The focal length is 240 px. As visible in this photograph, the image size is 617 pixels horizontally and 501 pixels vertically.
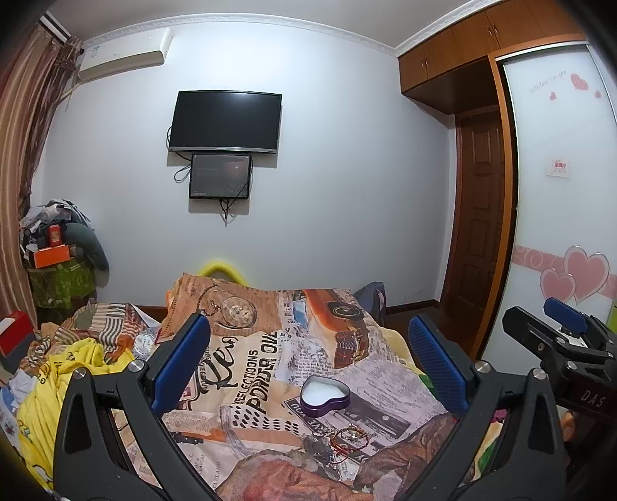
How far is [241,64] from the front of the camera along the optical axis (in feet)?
4.27

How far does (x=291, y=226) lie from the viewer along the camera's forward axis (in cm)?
166.1

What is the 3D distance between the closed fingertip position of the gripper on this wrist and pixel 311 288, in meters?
1.69

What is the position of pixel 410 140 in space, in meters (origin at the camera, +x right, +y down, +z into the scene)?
(0.904, -0.966, 1.820)

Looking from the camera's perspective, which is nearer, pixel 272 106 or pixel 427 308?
pixel 272 106

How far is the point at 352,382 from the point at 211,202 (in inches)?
54.64

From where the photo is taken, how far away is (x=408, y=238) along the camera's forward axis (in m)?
2.00

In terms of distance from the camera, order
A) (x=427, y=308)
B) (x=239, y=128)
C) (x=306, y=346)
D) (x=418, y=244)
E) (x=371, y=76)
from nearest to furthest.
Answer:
(x=306, y=346)
(x=239, y=128)
(x=371, y=76)
(x=418, y=244)
(x=427, y=308)

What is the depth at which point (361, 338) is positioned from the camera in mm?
703

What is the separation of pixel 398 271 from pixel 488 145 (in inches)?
57.71

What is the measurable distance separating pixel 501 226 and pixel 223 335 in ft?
6.80

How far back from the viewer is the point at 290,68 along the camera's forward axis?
1412 millimetres

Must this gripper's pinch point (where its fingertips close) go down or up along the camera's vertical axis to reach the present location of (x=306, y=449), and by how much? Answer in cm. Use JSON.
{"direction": "down", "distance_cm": 27.8}

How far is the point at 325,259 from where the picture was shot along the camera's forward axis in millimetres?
1786

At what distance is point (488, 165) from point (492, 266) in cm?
88.7

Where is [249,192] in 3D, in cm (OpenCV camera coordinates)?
(-40.1, -37.6, 153.1)

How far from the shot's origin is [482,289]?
166.1 cm

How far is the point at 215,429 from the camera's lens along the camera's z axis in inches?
10.52

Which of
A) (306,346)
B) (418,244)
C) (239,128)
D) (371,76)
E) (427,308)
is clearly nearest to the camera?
(306,346)

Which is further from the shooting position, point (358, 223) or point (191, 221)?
point (358, 223)

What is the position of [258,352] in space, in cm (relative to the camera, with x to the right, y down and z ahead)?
(-12.7, 26.1, 54.3)

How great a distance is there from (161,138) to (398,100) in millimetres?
1947

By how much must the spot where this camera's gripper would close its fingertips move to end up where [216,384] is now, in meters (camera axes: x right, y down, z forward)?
(-0.195, 0.253, 0.283)

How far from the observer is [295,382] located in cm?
47.5

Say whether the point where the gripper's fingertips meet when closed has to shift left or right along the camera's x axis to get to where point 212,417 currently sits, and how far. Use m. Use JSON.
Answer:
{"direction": "left", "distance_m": 0.157}

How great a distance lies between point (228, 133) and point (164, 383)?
5.165 ft
